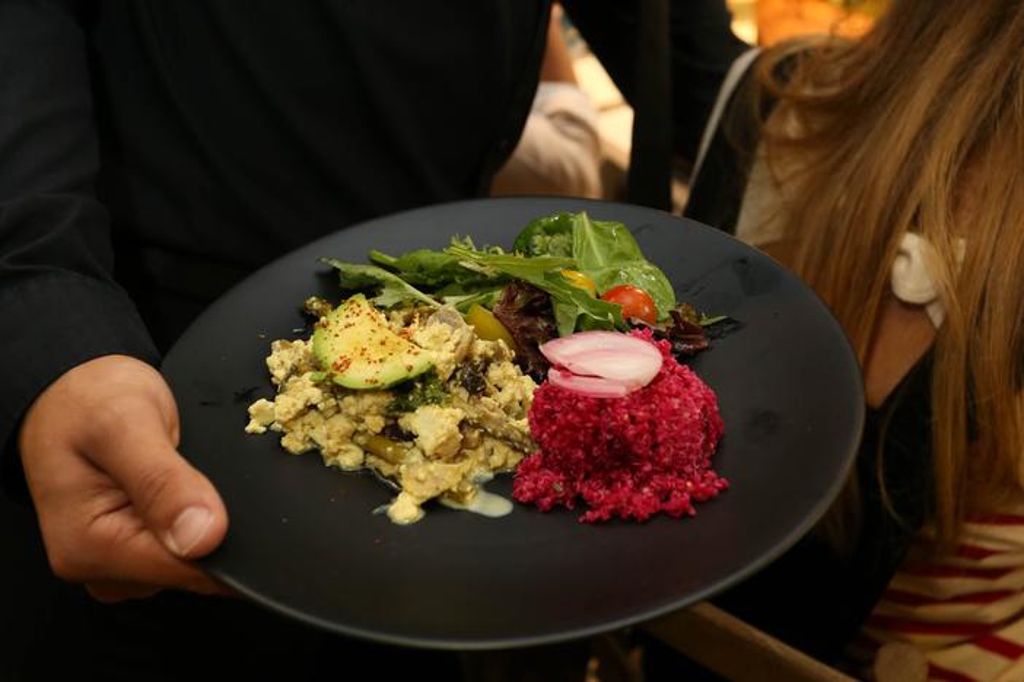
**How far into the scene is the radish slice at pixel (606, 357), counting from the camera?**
551 millimetres

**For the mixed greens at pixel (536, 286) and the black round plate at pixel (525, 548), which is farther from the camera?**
the mixed greens

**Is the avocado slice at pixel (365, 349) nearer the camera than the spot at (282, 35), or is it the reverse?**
the avocado slice at pixel (365, 349)

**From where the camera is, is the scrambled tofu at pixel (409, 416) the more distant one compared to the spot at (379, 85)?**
nope

